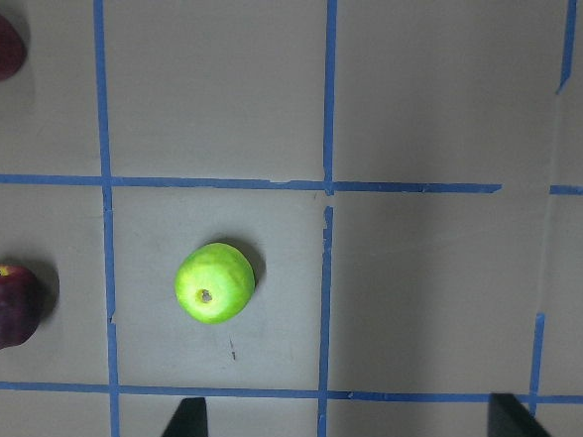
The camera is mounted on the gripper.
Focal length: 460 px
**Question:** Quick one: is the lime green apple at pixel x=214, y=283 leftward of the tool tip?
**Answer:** yes

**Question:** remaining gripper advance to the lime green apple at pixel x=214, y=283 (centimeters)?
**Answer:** 28.4

